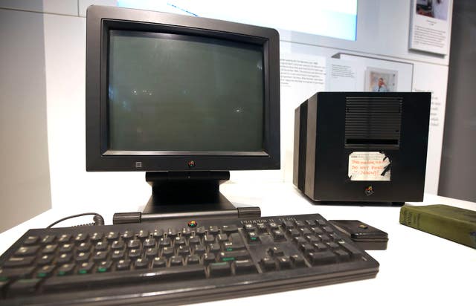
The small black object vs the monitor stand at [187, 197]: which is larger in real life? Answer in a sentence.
The monitor stand is bigger in reality.
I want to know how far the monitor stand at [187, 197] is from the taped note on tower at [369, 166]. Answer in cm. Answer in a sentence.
They're about 44.5 centimetres apart.
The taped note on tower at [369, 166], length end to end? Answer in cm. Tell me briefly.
Roughly 10.1 centimetres.
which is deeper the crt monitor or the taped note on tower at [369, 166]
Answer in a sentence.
The taped note on tower, it's more distant.
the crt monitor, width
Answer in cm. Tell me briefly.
40.8 centimetres or so.
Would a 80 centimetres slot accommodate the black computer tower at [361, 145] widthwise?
Yep.
